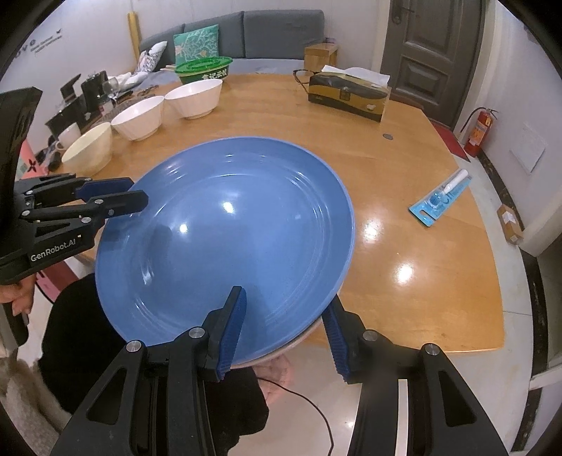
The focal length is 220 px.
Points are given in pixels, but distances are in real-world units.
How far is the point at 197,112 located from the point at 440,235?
0.435 metres

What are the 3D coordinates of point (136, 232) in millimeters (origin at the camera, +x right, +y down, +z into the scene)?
(-124, -5, 157)

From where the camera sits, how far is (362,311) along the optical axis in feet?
0.527

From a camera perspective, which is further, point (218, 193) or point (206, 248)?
point (218, 193)

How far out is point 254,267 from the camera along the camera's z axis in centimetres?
14.1

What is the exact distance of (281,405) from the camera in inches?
19.51

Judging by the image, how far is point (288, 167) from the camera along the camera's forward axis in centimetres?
17.5

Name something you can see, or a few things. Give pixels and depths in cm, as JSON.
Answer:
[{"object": "big blue plate", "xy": [225, 239], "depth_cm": 15.7}, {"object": "blue toothbrush packet", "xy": [441, 196], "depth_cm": 23.2}]

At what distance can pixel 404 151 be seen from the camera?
0.963 feet

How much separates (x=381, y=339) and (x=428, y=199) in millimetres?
236

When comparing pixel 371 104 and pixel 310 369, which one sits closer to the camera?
pixel 371 104

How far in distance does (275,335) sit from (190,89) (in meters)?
0.493

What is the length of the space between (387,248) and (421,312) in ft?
0.233

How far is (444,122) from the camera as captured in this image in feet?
4.654

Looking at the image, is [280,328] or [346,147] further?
[346,147]

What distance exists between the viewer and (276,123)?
12.97 inches

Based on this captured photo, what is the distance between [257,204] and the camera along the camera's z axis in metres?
0.169

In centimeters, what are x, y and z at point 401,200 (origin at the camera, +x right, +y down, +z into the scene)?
(14.6, -4.6, 22.9)
